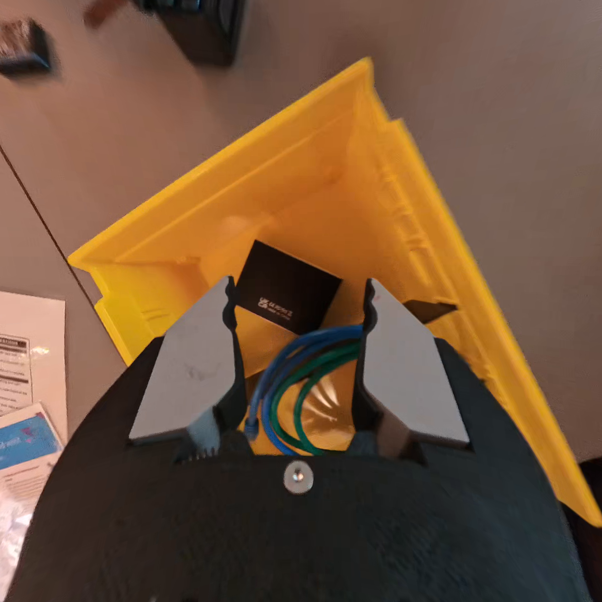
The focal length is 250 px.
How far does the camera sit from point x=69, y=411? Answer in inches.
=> 11.8
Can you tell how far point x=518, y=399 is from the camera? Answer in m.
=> 0.149
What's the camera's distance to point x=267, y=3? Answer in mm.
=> 225
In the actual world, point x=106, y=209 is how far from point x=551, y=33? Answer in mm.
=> 427
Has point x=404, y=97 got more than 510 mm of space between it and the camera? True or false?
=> False
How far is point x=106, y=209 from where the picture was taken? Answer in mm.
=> 267
